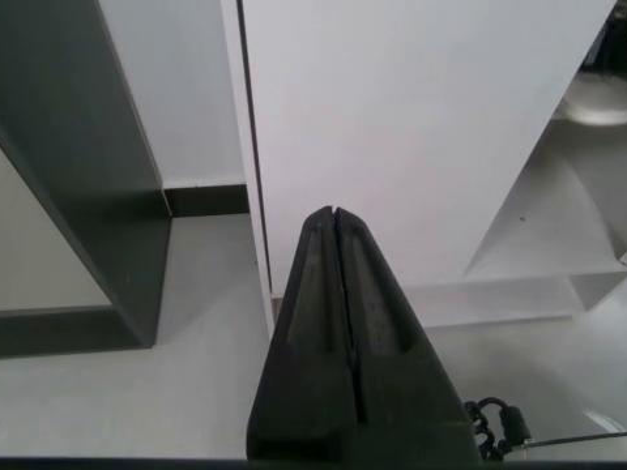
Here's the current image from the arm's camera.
Between the spot at pixel (167, 272) and the closed door at pixel (418, 118), the lens is nearest to the closed door at pixel (418, 118).
From the viewpoint of this photo, the spot at pixel (425, 140) is 13.3 in away.
The spot at pixel (208, 381) sits 22.9 in from the camera.
